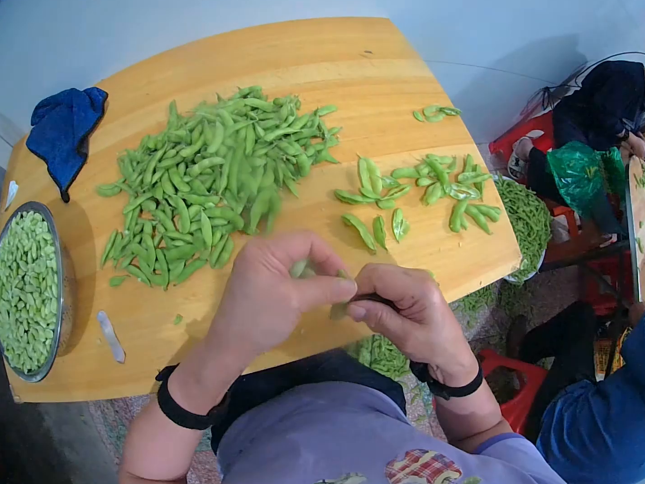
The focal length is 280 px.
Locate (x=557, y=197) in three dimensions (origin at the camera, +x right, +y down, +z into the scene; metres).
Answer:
(1.390, -0.280, 1.208)

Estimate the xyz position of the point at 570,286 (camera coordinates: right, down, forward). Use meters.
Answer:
(1.383, 0.240, 1.079)

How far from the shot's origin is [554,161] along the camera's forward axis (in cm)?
78.1

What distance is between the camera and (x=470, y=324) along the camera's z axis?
3.525 ft

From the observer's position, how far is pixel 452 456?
189 mm

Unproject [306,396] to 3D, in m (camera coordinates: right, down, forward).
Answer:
(-0.027, 0.227, 0.364)

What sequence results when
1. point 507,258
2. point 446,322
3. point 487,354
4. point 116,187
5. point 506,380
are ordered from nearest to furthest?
point 446,322
point 116,187
point 507,258
point 506,380
point 487,354

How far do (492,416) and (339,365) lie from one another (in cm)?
27.9

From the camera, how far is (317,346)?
29.6 cm

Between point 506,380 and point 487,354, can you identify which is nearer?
point 506,380

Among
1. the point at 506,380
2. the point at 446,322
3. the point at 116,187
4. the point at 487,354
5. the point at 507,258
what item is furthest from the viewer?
the point at 487,354

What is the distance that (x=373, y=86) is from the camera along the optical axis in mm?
404

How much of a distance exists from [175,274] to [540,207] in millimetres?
1193

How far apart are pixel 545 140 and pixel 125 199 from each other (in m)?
1.831

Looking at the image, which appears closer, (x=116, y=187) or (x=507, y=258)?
(x=116, y=187)

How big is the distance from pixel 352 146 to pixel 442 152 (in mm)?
141

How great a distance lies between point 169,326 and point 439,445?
0.333m

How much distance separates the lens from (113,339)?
0.880ft

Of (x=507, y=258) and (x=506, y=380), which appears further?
(x=506, y=380)

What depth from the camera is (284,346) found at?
296 mm

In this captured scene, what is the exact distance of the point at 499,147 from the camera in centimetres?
131.5

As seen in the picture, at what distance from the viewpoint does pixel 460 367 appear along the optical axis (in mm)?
206

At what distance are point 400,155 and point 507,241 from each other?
21.1 centimetres
